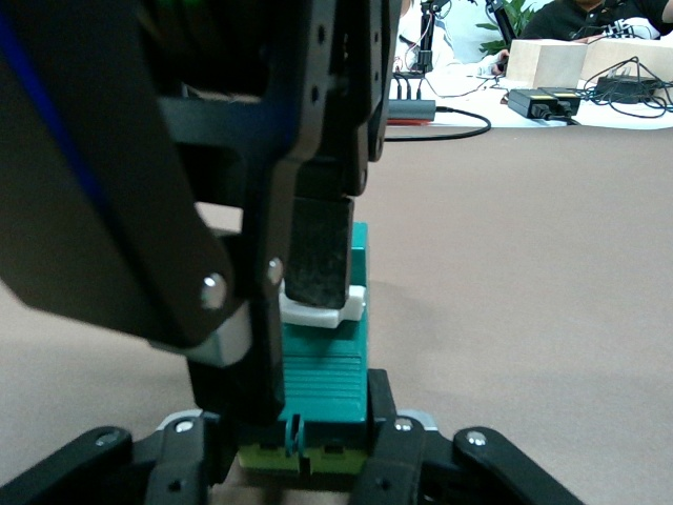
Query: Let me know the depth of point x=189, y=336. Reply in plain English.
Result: From where the picture was taken, point x=189, y=336 is about 7.4 cm away.
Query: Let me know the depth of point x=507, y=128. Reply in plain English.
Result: From where the picture was taken, point x=507, y=128 is about 56.2 cm away.
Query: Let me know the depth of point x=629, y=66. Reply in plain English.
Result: From where the picture was taken, point x=629, y=66 is about 76.0 cm away.
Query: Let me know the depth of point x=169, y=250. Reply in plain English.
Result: From where the picture was taken, point x=169, y=250 is about 6.8 cm away.
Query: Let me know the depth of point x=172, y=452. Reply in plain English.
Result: From where the picture was taken, point x=172, y=452 is about 10.1 cm away.
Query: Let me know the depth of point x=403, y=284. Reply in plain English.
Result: From where the picture was taken, point x=403, y=284 is about 24.1 cm away.
